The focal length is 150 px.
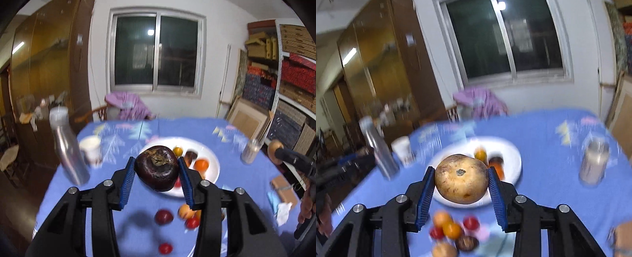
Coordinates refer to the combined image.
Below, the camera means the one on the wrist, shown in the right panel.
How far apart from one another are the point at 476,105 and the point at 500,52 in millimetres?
650

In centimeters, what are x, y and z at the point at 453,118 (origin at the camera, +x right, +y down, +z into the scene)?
(-18.9, -9.2, 137.6)

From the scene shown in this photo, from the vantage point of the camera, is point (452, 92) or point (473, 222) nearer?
point (473, 222)

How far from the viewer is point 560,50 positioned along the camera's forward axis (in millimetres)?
1142

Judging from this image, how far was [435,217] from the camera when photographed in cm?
26.8

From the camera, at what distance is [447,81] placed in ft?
5.110

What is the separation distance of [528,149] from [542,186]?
0.488ft

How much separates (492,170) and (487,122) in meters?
0.553

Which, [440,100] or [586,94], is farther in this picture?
[440,100]

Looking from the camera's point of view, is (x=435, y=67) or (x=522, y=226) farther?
(x=435, y=67)

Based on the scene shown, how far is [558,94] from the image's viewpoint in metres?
1.243

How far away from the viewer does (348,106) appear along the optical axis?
292.4 centimetres

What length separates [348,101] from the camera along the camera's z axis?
113.81 inches

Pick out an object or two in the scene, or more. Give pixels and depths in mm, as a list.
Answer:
- plate (515, 161): 377 mm

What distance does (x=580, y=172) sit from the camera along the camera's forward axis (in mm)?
282

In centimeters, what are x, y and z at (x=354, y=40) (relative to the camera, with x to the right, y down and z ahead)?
(-135.9, -105.4, 112.0)

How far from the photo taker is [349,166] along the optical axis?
0.153m

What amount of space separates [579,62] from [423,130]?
1.411 m
